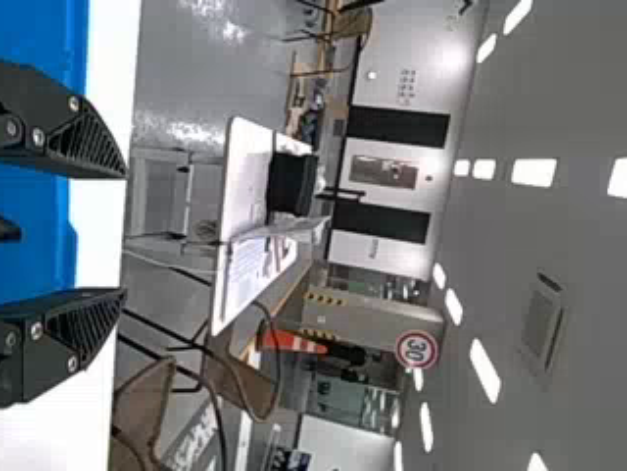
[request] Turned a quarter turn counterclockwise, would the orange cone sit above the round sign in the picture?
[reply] No.
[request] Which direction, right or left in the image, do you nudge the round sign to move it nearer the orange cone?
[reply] Left.
